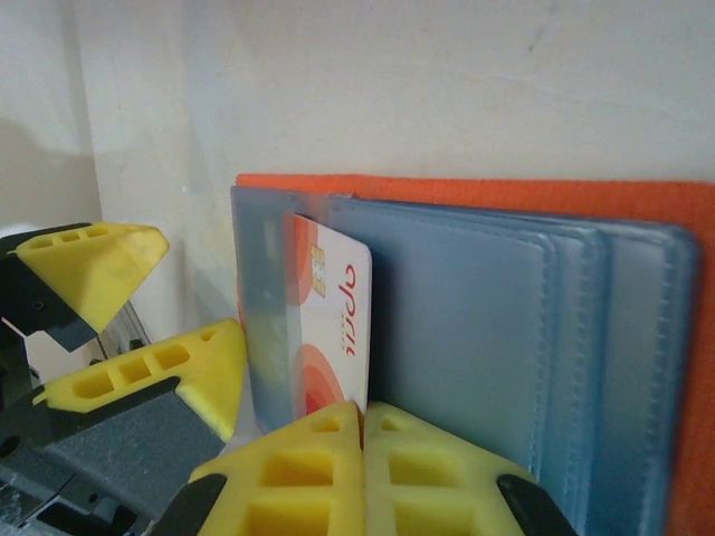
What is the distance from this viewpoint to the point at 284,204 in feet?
0.412

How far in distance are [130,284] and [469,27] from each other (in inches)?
8.52

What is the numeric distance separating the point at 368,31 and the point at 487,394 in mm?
76

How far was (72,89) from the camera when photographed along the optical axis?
1.693ft

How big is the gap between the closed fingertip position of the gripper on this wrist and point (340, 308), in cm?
2.6

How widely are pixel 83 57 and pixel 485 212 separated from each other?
532mm

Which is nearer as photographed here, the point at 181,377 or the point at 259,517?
the point at 259,517

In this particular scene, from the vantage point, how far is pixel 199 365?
0.461ft

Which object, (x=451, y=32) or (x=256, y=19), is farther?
(x=256, y=19)

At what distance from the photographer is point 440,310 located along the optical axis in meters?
0.080

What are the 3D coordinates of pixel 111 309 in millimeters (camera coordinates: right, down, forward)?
(-129, 22, 230)

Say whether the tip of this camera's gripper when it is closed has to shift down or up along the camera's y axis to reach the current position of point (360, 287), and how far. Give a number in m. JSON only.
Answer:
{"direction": "up", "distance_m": 0.030}

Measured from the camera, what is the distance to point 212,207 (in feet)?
0.626

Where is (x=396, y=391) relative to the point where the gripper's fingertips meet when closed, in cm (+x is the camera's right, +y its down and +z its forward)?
(0.7, -0.7, 0.0)

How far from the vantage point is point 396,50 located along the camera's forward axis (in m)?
0.086

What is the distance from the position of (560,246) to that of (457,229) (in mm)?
18

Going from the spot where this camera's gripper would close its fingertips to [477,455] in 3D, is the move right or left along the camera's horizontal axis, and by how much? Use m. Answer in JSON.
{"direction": "right", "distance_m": 0.018}

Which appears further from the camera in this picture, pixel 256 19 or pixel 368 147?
pixel 256 19

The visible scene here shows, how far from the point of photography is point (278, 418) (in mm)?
156

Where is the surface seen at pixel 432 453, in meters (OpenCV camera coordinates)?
(0.013, 0.030, 0.071)

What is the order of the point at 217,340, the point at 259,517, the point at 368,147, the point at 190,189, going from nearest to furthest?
the point at 259,517 < the point at 368,147 < the point at 217,340 < the point at 190,189

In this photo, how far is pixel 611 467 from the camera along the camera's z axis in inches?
2.34

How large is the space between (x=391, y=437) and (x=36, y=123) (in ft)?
1.990

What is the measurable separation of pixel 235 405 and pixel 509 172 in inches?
4.89

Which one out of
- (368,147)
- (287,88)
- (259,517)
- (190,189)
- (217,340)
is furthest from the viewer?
(190,189)

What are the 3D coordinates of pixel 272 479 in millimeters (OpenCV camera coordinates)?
(-13, 34, 70)

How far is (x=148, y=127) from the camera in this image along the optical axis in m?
0.269
